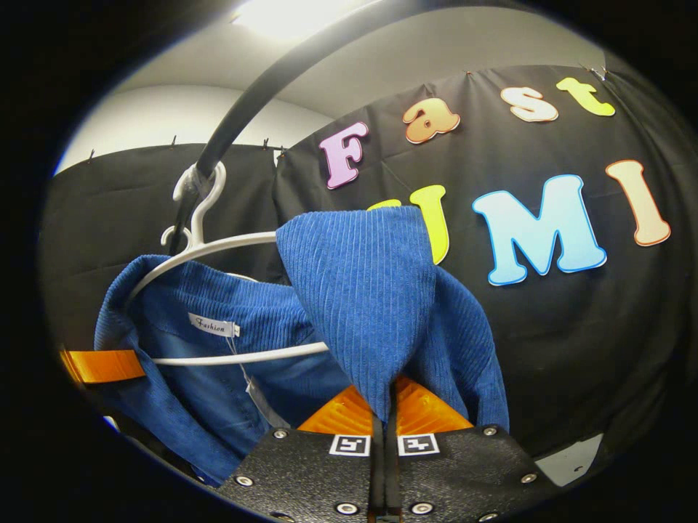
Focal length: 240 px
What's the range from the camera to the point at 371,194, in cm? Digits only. 91.3
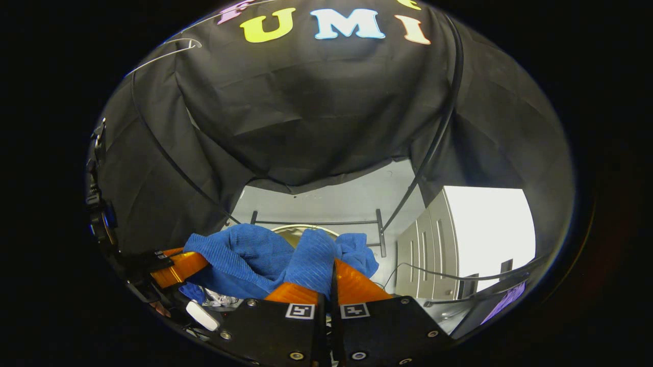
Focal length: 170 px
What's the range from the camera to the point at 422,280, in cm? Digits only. 43.1
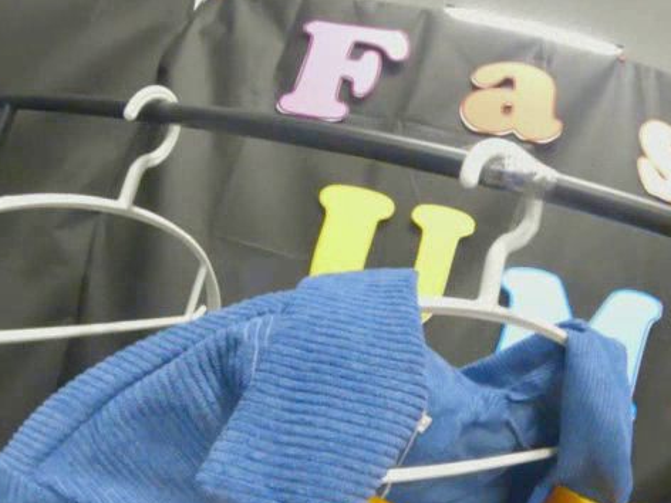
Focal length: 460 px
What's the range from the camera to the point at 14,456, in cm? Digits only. 12.1
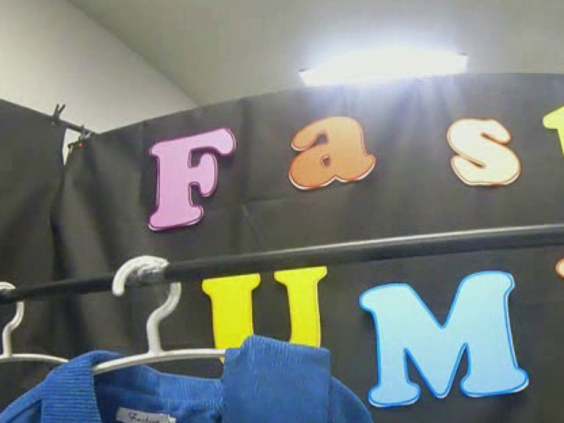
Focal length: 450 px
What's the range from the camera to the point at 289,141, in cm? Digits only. 123.0
